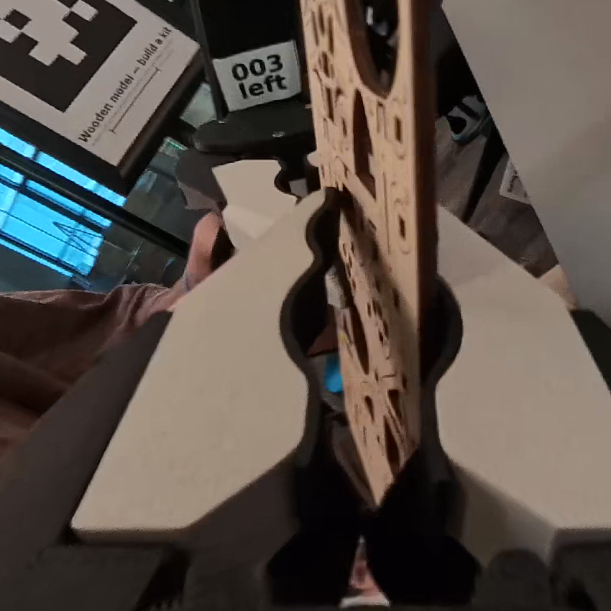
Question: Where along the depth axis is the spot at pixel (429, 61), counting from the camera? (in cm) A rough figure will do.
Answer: roughly 8 centimetres

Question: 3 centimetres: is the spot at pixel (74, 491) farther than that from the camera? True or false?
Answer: true

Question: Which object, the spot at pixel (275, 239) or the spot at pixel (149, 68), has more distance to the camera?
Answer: the spot at pixel (149, 68)

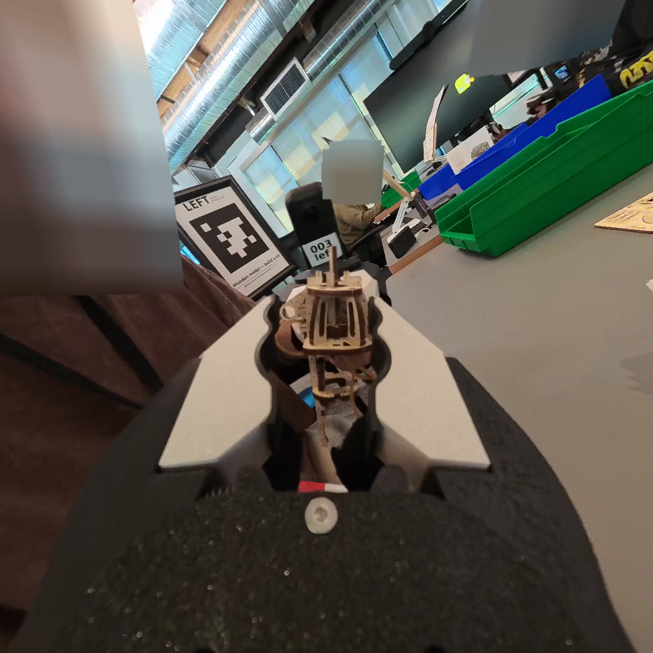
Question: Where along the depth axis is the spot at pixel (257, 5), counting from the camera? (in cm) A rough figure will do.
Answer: roughly 251 centimetres

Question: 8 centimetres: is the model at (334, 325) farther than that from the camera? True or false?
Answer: true

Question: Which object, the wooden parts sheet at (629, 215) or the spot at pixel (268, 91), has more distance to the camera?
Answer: the spot at pixel (268, 91)

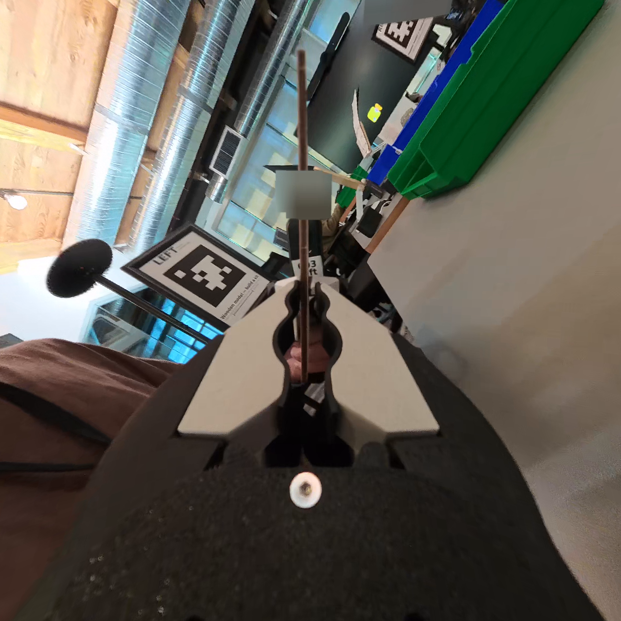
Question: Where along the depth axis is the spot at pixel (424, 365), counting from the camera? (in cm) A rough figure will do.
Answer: roughly 8 centimetres

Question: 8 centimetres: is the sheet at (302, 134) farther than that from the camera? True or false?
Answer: true

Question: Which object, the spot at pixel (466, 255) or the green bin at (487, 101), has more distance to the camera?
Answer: the green bin at (487, 101)

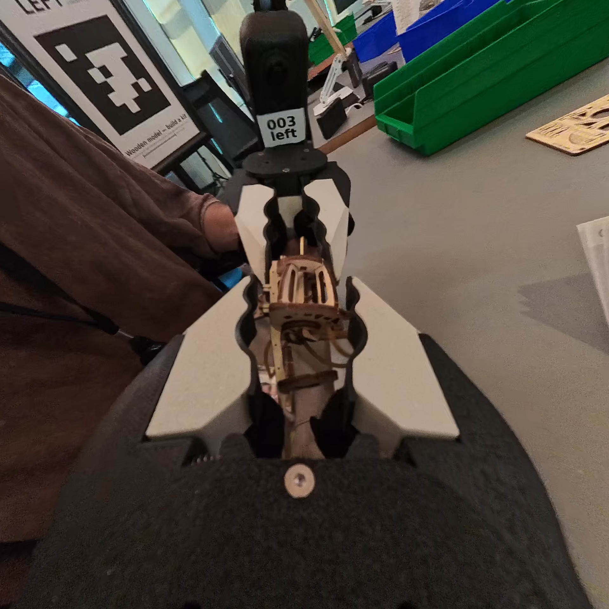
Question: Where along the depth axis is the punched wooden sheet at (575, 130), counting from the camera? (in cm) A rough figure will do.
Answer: roughly 30 centimetres

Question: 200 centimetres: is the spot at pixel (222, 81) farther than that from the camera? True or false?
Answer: true

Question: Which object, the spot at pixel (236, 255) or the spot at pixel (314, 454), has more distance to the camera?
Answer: the spot at pixel (236, 255)

